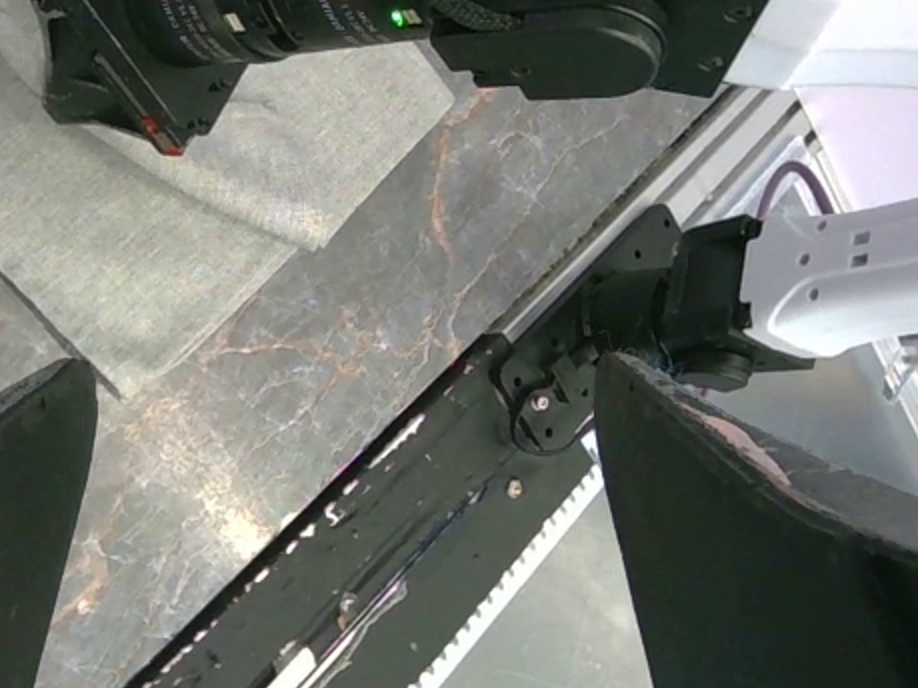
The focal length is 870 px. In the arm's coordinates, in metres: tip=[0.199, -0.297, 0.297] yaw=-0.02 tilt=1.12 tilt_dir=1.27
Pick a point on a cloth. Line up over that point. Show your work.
Cloth: at (135, 237)
Spot straight below the gripper: (37, 398)
Error right in the picture ≈ 0.042 m
Error up in the picture ≈ 0.079 m
Picture right, in the arm's axes = (cos(yaw), sin(yaw)) = (cos(-0.02), sin(-0.02)) = (1.000, -0.020)
Picture up, in the arm's axes = (-sin(yaw), cos(yaw)) = (0.020, 1.000)
Move = error right × picture right + error up × picture up = 0.042 × (1.000, -0.020) + 0.079 × (0.020, 1.000) = (0.044, 0.078) m
New position = tip + move = (0.199, -0.297) + (0.044, 0.078) = (0.243, -0.219) m
Length of the move = √(0.044² + 0.078²) = 0.090 m
Lined up to begin with (within 0.02 m)? 0.090 ≥ 0.02, so no
